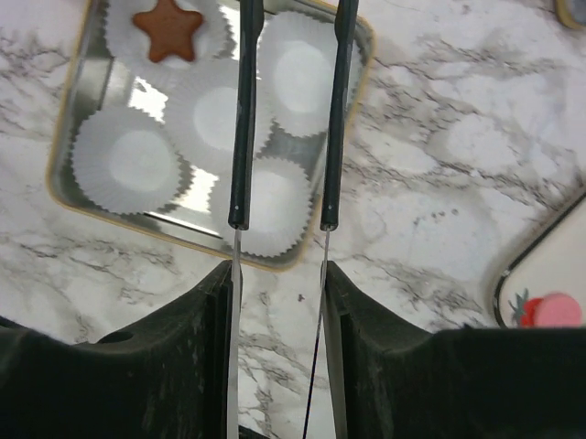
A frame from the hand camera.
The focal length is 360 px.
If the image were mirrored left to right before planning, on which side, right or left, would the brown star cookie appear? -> right
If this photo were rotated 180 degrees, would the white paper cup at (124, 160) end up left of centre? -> no
